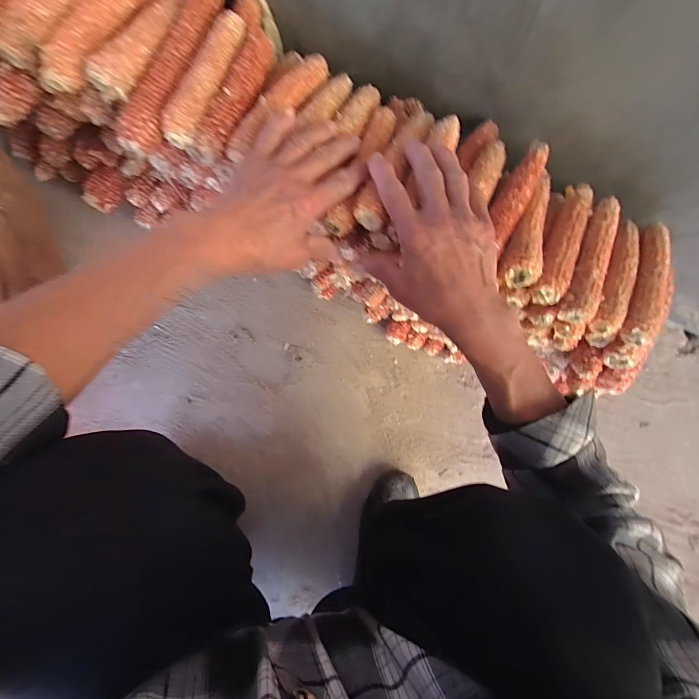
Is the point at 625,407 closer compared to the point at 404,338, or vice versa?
the point at 404,338

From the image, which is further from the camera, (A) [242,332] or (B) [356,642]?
(A) [242,332]

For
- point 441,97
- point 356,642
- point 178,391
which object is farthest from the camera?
point 178,391

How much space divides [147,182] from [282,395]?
33.0cm

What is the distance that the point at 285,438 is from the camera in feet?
1.646

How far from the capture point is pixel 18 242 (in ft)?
0.778

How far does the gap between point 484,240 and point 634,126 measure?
0.203 m

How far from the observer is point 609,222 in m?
0.325

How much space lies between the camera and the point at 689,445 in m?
0.555

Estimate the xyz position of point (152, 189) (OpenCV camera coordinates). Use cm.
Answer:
(-25.5, -20.7, 44.0)

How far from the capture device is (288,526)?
498 mm

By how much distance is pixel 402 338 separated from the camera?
49.3cm

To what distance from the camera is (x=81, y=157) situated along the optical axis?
40.7 centimetres

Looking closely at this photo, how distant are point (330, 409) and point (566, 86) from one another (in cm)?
44.3

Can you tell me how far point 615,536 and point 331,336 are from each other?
376mm

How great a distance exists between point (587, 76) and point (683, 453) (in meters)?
0.595

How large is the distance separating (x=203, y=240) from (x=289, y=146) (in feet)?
0.370

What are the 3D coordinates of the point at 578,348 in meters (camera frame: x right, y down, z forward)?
(0.249, -0.001, 0.369)

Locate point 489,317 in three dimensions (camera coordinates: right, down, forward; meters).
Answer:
(0.104, -0.024, 0.254)

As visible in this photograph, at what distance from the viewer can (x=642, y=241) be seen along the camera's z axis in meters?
0.347

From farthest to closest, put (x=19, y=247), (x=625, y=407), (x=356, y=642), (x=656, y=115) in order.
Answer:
1. (x=625, y=407)
2. (x=656, y=115)
3. (x=19, y=247)
4. (x=356, y=642)

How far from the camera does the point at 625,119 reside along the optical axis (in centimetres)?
31.1

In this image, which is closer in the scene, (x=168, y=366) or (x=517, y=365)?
(x=517, y=365)
